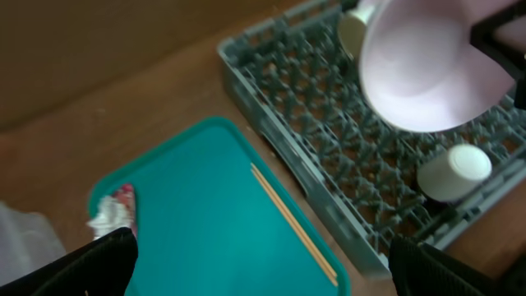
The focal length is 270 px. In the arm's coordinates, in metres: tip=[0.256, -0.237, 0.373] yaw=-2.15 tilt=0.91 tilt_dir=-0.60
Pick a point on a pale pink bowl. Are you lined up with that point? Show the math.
Pale pink bowl: pixel (433, 82)
Going straight down, the gripper lands at: (257, 270)
Offset right in the picture: about 0.185 m
Offset up in the picture: about 0.178 m
Picture right, in the arm's axes = (cos(yaw), sin(yaw)) = (cos(-2.15), sin(-2.15)) = (-0.547, -0.837)
Picture up, in the arm's axes = (-sin(yaw), cos(yaw)) = (0.837, -0.547)
Move = offset right * picture right + offset up * picture up = 0.185 * (-0.547, -0.837) + 0.178 * (0.837, -0.547) = (0.048, -0.252) m
Target = tip + move = (0.256, -0.237) + (0.048, -0.252) = (0.304, -0.489) m
Length of the move = sqrt(0.048^2 + (-0.252)^2) = 0.257 m
Lined up (within 0.02 m)? 0.257 >= 0.02, so no
